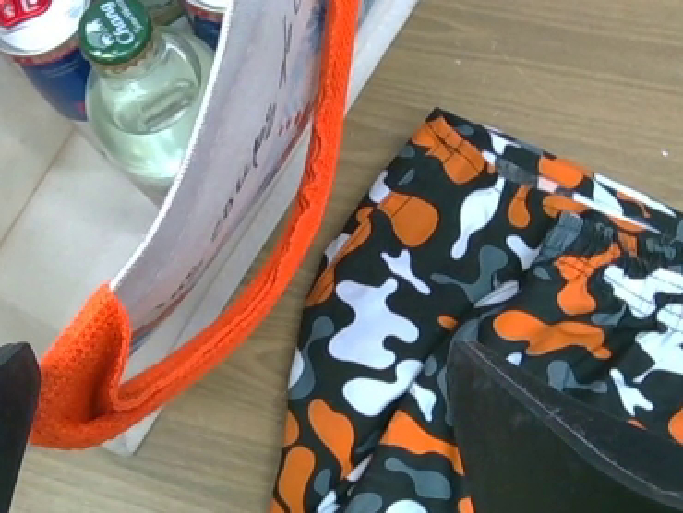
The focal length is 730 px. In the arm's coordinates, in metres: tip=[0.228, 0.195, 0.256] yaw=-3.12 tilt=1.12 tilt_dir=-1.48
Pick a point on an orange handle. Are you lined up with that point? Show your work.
Orange handle: at (87, 408)
Spot straight below the gripper: (318, 409)
Offset right in the image ≈ -0.037 m
Offset up in the image ≈ -0.008 m
Image right, in the arm's axes = (cos(yaw), sin(yaw)) = (cos(-3.12), sin(-3.12)) = (-1.000, -0.022)
Image up, in the arm's axes = (-sin(yaw), cos(yaw)) = (0.022, -1.000)
Move = offset right · image right + offset up · image up = -0.037 · (-1.000, -0.022) + (-0.008) · (0.022, -1.000) = (0.037, 0.009) m
Target = tip + move = (0.228, 0.195) + (0.037, 0.009) = (0.265, 0.204) m
Distance to move = √(0.037² + 0.009²) = 0.038 m
Lined up (within 0.02 m)? 0.038 ≥ 0.02, so no
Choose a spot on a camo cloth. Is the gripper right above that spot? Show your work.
Camo cloth: at (634, 307)
Spot straight below the gripper: (318, 409)
Offset right in the image ≈ 0.153 m
Offset up in the image ≈ 0.045 m
Image right, in the arm's axes = (cos(yaw), sin(yaw)) = (cos(-3.12), sin(-3.12)) = (-1.000, -0.022)
Image up, in the arm's axes = (-sin(yaw), cos(yaw)) = (0.022, -1.000)
Move = offset right · image right + offset up · image up = 0.153 · (-1.000, -0.022) + 0.045 · (0.022, -1.000) = (-0.152, -0.048) m
Target = tip + move = (0.228, 0.195) + (-0.152, -0.048) = (0.076, 0.147) m
Distance to move = √((-0.152)² + (-0.048)²) = 0.159 m
Lined up (within 0.02 m)? 0.159 ≥ 0.02, so no
